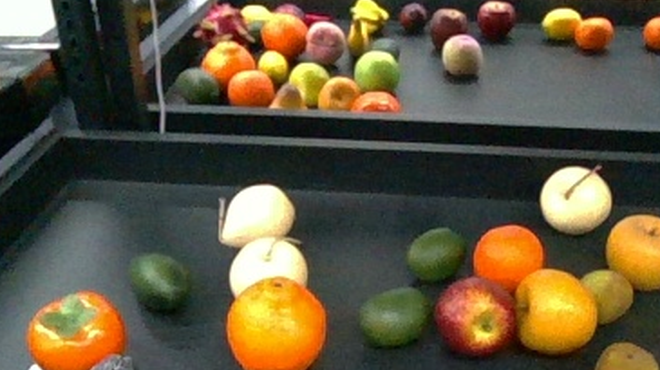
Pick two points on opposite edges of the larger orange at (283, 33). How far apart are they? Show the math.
Real size ≈ 9.9 cm
Opposite edges: (265, 25), (304, 43)
Size in the image = √((304 - 265)² + (43 - 25)²) = 43 px
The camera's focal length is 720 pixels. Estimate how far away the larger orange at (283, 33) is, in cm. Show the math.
Distance = focal length × real size / size in the image = 720 × 9.9 / 43 = 165.8 cm
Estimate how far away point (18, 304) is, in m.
0.835
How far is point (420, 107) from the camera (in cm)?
142.6
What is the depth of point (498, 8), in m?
1.768
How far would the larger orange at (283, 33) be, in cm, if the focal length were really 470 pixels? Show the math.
Distance = focal length × real size / size in the image = 470 × 9.9 / 43 = 108.2 cm
